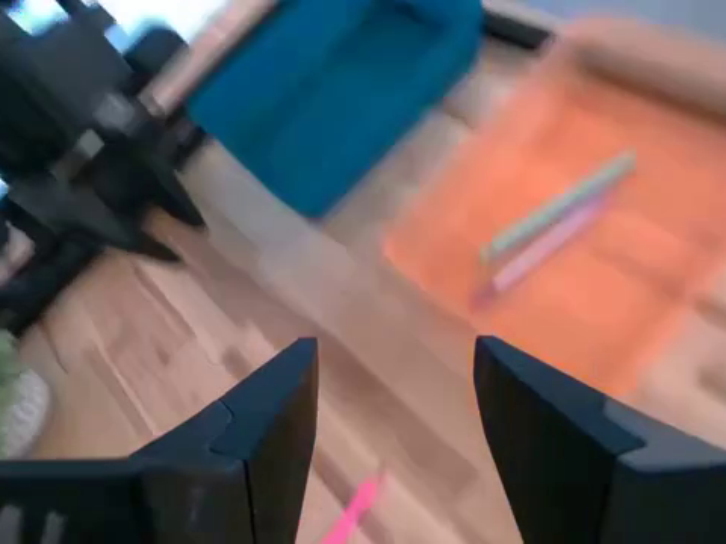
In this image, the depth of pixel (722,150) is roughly 37 cm.
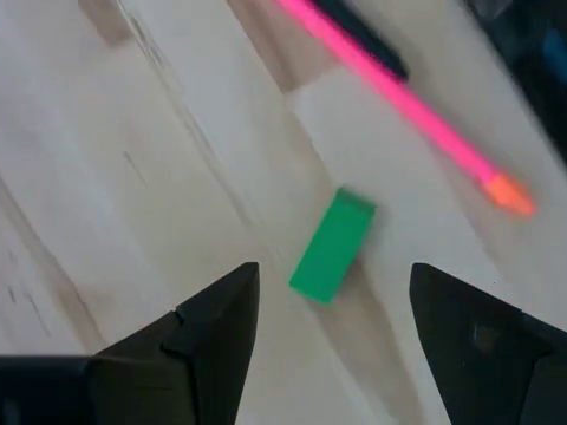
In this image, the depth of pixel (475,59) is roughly 18 cm.
